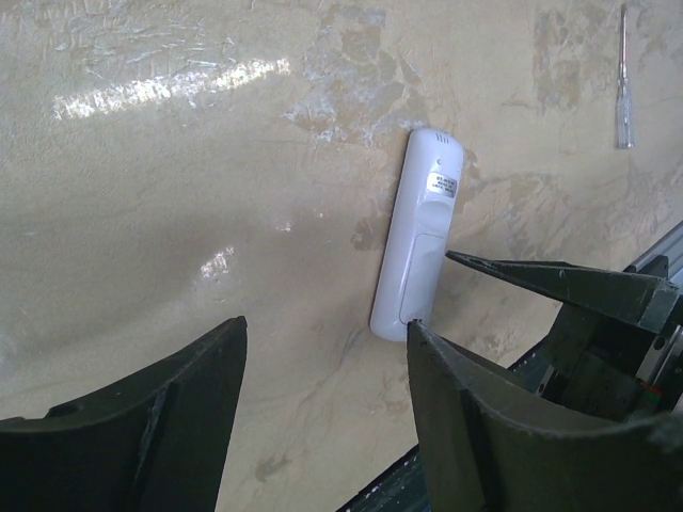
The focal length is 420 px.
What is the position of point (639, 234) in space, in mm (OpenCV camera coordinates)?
(362, -31, 511)

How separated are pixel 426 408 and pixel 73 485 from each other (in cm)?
8.1

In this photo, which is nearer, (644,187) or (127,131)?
(127,131)

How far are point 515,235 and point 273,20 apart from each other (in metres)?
0.26

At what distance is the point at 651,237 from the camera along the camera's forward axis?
0.53 m

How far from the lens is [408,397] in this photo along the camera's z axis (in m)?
0.32

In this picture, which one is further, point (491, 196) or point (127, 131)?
point (491, 196)

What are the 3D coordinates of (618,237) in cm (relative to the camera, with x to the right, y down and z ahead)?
(31.3, -2.6, 47.8)

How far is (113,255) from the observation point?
189 mm

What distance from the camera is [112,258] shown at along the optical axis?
0.19 metres

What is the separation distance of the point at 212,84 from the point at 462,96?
17.9 centimetres

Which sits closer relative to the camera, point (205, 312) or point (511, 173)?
point (205, 312)

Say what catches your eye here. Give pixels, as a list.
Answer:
- thin clear rod (624, 80)

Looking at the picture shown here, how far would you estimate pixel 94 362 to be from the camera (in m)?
0.19

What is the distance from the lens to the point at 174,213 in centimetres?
20.1

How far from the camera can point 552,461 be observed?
48mm

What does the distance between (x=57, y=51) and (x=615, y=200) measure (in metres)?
0.51

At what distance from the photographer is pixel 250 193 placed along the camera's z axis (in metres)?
0.22
